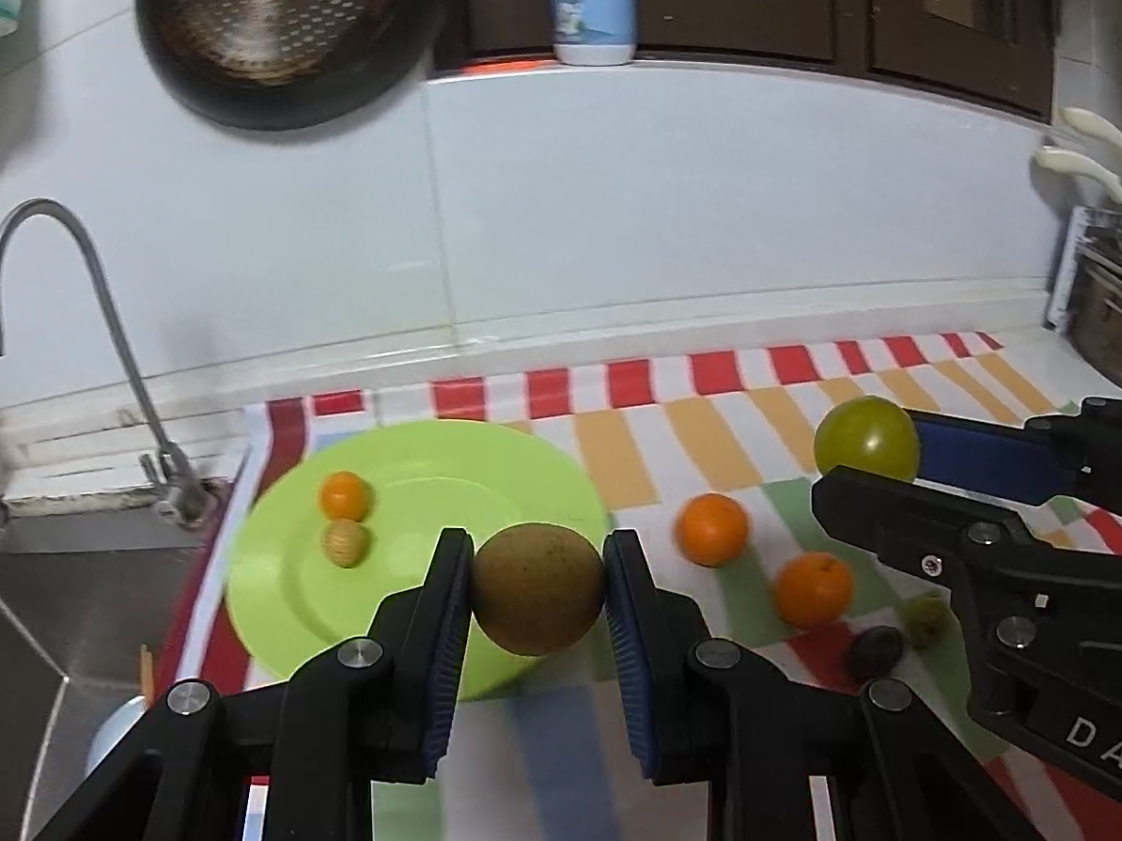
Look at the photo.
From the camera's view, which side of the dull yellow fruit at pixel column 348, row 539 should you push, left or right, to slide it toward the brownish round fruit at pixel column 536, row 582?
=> left
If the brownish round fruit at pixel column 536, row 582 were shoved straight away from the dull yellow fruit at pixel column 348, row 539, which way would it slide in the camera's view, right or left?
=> right
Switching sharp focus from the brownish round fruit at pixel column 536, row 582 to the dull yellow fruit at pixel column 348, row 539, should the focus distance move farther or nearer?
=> farther
